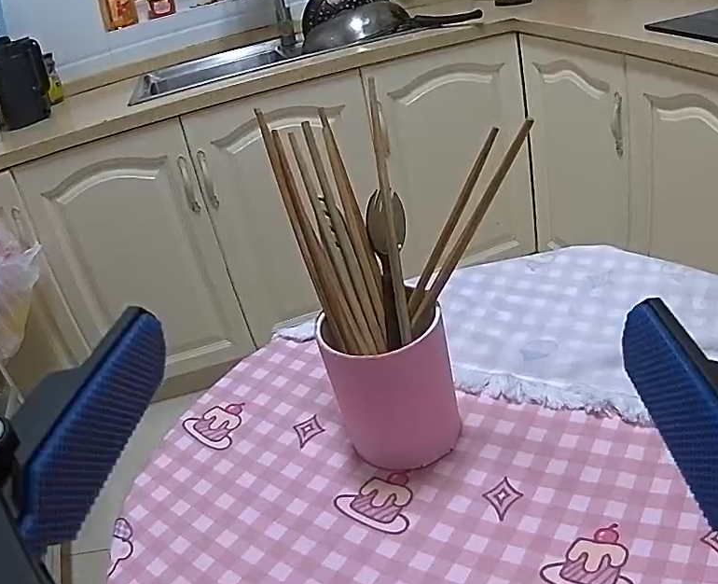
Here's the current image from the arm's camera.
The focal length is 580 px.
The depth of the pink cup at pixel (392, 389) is 35.1 cm.
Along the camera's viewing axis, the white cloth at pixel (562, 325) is 47.7 cm out.
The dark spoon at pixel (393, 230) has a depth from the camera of 39.2 cm.
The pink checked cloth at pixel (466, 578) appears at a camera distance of 31.3 cm.
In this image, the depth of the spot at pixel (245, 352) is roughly 155.3 cm.
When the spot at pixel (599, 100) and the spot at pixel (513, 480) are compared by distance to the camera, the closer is the spot at pixel (513, 480).
